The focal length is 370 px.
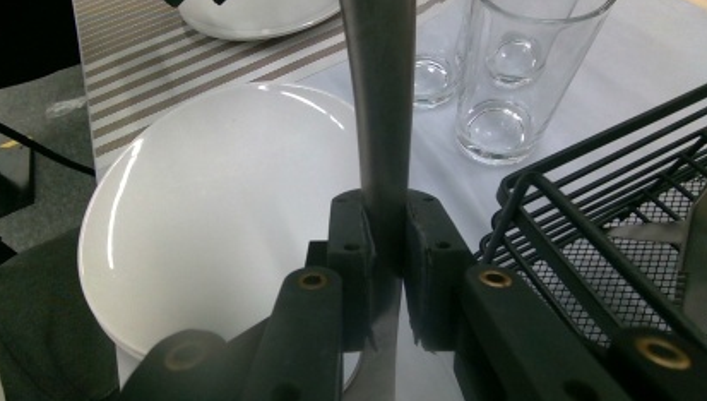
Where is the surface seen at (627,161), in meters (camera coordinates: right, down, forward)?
(0.177, -0.025, 0.240)

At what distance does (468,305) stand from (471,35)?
167mm

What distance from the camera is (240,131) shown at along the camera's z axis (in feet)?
0.925

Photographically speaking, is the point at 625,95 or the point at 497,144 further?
the point at 625,95

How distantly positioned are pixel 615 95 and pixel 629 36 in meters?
0.070

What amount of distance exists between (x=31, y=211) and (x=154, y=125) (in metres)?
1.243

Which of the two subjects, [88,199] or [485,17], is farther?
[88,199]

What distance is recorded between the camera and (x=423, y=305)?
77mm

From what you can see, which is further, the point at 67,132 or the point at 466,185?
the point at 67,132

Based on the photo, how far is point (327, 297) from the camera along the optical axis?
0.063 m

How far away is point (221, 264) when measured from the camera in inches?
9.00

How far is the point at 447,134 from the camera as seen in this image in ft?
0.884

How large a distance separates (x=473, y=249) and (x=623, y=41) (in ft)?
0.745

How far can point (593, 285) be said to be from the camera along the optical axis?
20.3 centimetres

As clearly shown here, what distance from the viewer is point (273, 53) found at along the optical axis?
342 millimetres

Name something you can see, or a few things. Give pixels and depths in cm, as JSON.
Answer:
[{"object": "table knife", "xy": [382, 96], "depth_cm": 6.8}]

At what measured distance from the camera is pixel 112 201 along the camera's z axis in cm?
24.8

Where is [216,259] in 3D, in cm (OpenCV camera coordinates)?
(-8.6, 3.7, 23.1)
